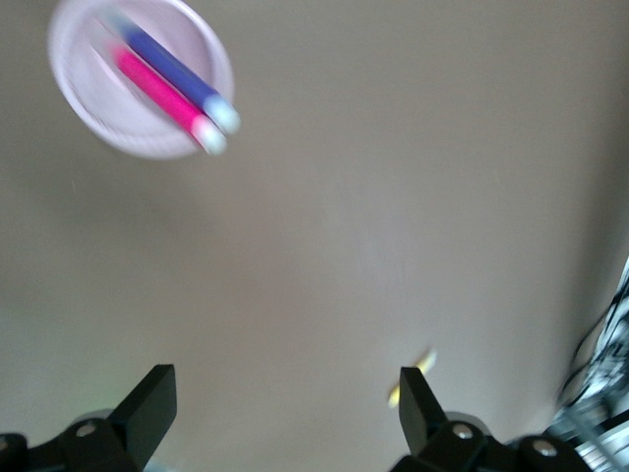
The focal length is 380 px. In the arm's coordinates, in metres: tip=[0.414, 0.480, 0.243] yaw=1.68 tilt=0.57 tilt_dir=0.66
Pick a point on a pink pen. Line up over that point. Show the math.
Pink pen: at (187, 115)
Going straight down, the gripper lands at: (216, 161)
Offset right in the picture ≈ -0.020 m
Offset up in the picture ≈ 0.080 m
Picture right, in the arm's axes = (cos(yaw), sin(yaw)) = (cos(1.68), sin(1.68)) = (-0.109, 0.994)
Picture up, in the arm's axes = (-sin(yaw), cos(yaw)) = (-0.994, -0.109)
Move = offset right × picture right + offset up × picture up = -0.020 × (-0.109, 0.994) + 0.080 × (-0.994, -0.109) = (-0.077, -0.029) m
Goal = tip + move = (0.414, 0.480) + (-0.077, -0.029) = (0.337, 0.451) m
Length of the move = √((-0.077)² + (-0.029)²) = 0.082 m
Lined up already (within 0.02 m)? 0.082 ≥ 0.02, so no
